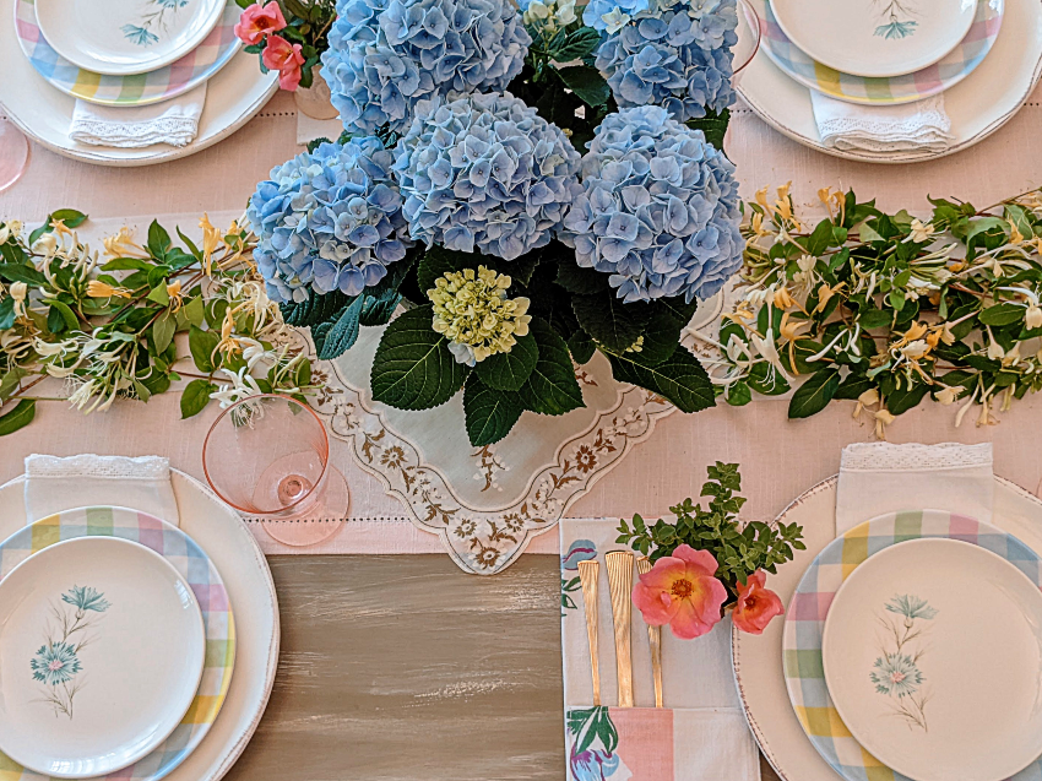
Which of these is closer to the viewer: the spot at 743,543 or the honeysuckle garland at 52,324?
The closer one is the spot at 743,543.
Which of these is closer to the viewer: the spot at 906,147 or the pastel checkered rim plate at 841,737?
The closer one is the pastel checkered rim plate at 841,737.
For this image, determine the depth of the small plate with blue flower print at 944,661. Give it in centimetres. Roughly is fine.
About 98 cm.
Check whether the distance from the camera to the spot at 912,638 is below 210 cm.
Yes.
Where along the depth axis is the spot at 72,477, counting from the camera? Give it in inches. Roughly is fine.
It's 41 in away.
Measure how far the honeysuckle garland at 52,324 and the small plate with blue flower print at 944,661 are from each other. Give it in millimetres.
Approximately 806 mm.
